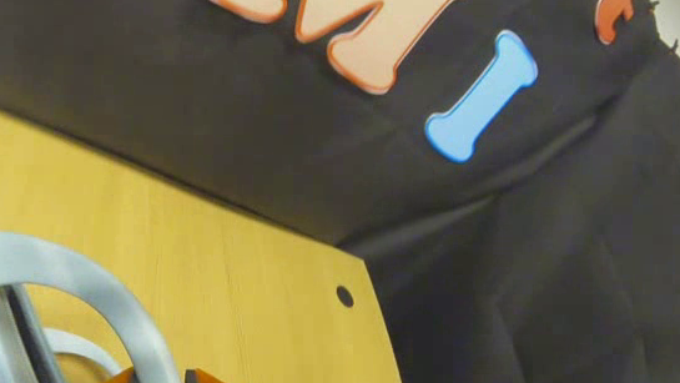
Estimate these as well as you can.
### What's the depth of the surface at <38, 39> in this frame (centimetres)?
35.4

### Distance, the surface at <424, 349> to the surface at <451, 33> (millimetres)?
881

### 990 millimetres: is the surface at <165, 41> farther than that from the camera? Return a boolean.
false

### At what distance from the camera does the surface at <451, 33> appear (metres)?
0.573

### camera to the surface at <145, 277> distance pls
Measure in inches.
17.7

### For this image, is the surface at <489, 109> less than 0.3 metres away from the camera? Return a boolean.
false

